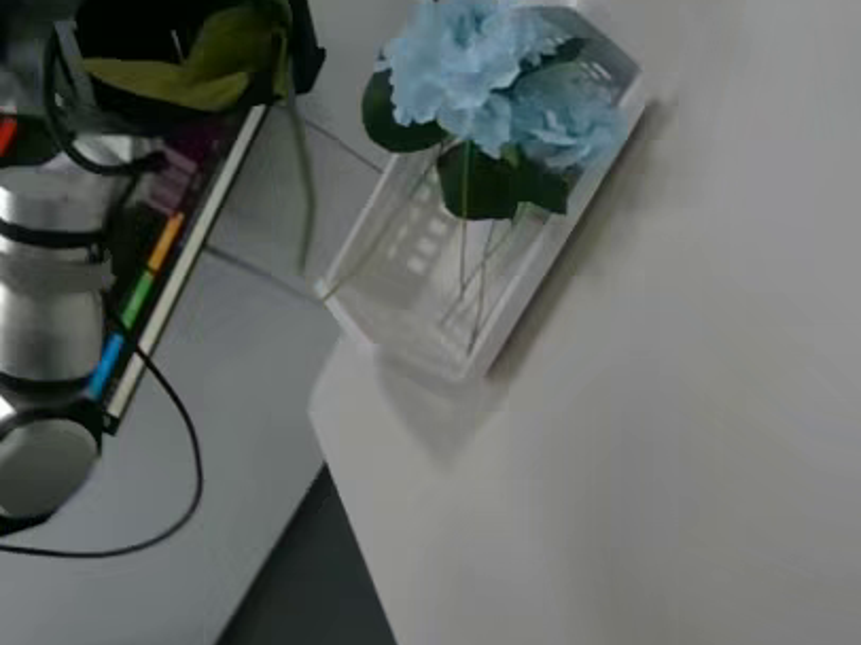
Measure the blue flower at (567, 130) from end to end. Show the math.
Actual size ≈ 9.0 cm
Endpoints: (567, 64), (567, 168)
Size in the image = 168 - 64 = 104 px
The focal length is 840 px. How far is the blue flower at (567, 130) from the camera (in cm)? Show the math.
Distance from the camera = focal length × actual size / size in the image = 840 × 9.0 / 104 = 72.7 cm
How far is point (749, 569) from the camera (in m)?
0.490
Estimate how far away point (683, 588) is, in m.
0.524
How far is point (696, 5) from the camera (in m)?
0.768
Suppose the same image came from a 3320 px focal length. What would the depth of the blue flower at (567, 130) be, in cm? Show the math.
Distance from the camera = focal length × actual size / size in the image = 3320 × 9.0 / 104 = 287.3 cm
